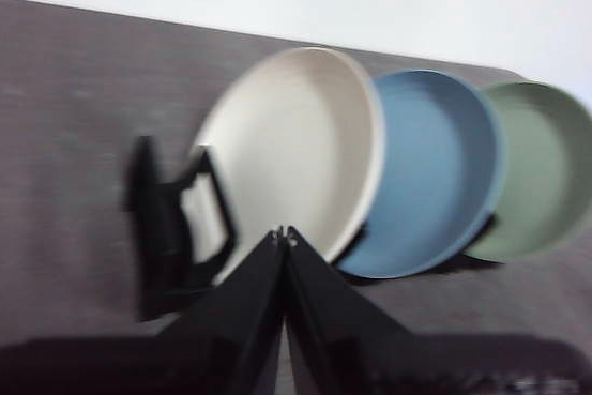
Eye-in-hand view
[INFO] sideways alignment to the blue plate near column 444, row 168: 5.7 inches to the right
[INFO] TCP to the blue plate along tool axis: 11.3 inches
